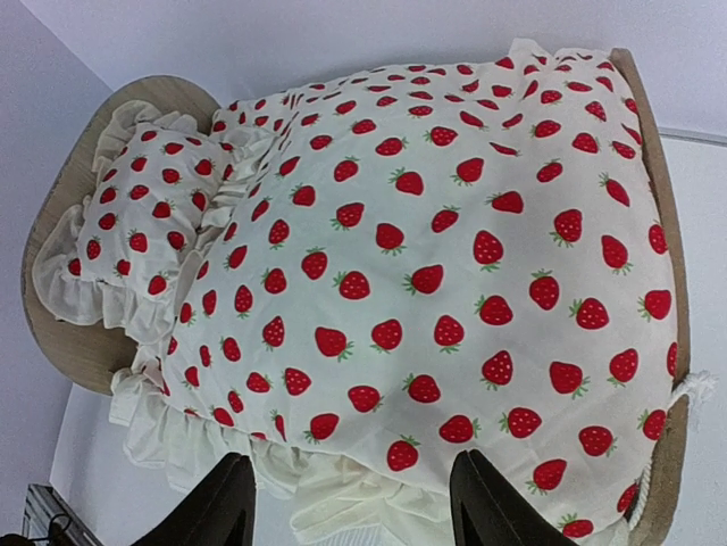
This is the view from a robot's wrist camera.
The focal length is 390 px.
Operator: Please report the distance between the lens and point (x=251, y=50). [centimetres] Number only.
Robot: 46.9
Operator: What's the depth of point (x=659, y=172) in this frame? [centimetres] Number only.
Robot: 19.5
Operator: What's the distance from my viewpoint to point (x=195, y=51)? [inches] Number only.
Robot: 19.1
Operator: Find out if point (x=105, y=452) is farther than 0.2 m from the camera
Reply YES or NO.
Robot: YES
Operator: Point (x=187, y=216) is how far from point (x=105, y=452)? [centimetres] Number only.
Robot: 43.1
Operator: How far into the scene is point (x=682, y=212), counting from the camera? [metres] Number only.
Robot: 0.312
